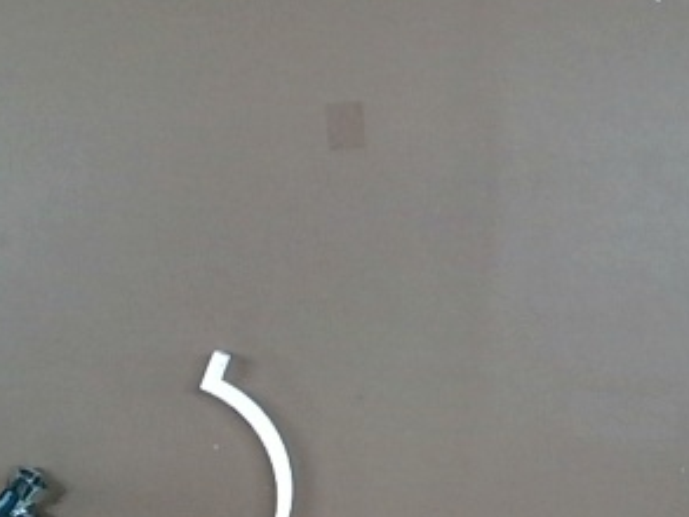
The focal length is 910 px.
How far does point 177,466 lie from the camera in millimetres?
593

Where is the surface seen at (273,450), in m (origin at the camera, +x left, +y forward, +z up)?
(0.045, 0.578, -0.123)

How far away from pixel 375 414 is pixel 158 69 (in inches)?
10.35

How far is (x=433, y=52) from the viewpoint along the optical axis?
604 millimetres

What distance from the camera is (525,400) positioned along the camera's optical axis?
589 mm

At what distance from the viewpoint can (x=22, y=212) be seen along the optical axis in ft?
1.989

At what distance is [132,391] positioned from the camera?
59.7 cm

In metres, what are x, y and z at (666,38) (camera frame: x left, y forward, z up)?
(-0.207, 0.600, 0.140)

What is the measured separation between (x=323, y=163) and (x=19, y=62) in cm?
20.6

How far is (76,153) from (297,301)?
0.564 feet

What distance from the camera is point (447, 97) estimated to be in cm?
60.2

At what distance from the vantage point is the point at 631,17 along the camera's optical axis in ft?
1.974

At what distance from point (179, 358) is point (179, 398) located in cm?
2.6

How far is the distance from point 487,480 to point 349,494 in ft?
0.302

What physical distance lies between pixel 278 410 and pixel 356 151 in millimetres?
175

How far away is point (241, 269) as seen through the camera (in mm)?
600

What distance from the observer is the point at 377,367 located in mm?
593

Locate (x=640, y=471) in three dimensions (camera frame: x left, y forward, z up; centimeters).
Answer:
(-19.6, 58.3, -14.0)
